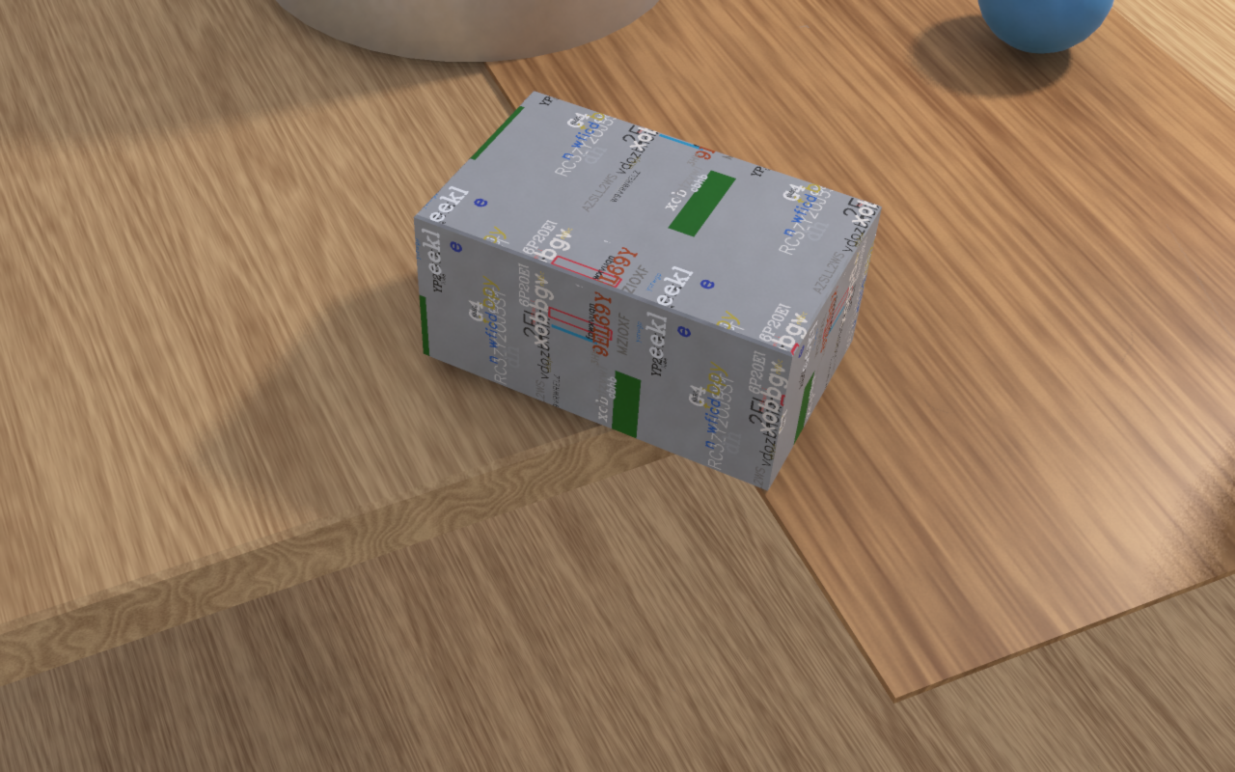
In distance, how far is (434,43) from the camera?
1.984 feet

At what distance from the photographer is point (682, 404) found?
17.68 inches

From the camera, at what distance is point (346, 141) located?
57.5 centimetres

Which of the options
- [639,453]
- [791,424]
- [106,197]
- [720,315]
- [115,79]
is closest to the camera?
[720,315]

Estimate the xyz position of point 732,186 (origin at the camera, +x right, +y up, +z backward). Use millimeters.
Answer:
(36, 63, -465)

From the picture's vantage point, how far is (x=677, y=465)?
160.9 cm

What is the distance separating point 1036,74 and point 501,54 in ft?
0.736

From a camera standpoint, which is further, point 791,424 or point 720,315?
point 791,424

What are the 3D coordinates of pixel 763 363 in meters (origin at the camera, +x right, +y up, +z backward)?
(0.042, 0.006, -0.422)

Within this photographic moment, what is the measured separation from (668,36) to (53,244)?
264 millimetres

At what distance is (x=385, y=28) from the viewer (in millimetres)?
604

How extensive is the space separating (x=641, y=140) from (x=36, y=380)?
21.1 cm

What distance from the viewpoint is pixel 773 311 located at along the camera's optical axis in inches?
16.79

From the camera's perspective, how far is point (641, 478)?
159.4 cm

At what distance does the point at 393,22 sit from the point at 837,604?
0.312 m

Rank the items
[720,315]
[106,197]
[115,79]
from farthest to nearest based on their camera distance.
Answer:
[115,79] → [106,197] → [720,315]

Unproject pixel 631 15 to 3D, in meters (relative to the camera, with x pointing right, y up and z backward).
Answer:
(0.006, 0.158, -0.634)

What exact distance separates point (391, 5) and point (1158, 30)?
1.103ft

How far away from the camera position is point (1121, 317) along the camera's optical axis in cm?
52.1

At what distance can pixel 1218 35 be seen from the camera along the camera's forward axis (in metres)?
0.656

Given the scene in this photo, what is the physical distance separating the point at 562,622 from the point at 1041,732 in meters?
0.468

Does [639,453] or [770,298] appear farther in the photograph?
[639,453]
